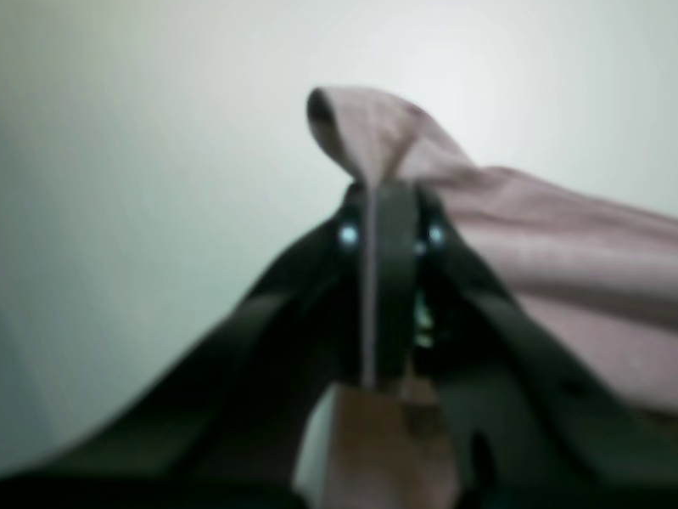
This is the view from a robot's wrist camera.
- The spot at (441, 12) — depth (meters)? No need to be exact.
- Roughly 0.20 meters.
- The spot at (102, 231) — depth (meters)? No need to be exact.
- Roughly 0.23 meters.
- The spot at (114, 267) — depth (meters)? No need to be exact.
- Roughly 0.22 meters.
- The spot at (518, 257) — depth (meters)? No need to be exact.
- Roughly 0.17 meters.
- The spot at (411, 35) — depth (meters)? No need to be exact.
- Roughly 0.20 meters.
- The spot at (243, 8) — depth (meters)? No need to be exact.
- Roughly 0.22 meters.
